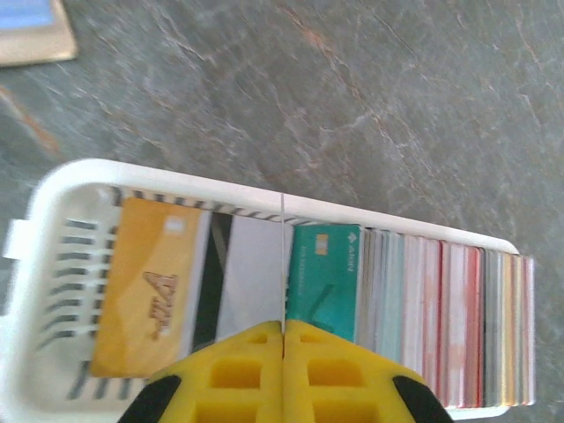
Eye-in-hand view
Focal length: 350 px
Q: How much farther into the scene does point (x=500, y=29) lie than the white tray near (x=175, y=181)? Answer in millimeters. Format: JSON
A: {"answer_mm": 149}
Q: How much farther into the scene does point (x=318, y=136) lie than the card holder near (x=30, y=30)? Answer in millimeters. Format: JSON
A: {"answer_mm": 58}
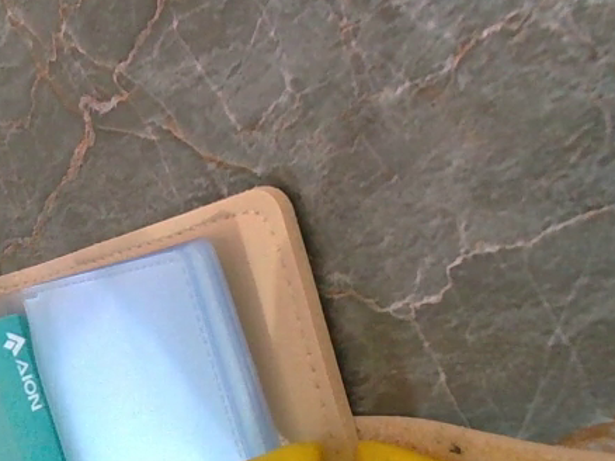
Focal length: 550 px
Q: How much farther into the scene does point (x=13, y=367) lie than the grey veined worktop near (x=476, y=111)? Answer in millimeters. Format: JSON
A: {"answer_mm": 55}
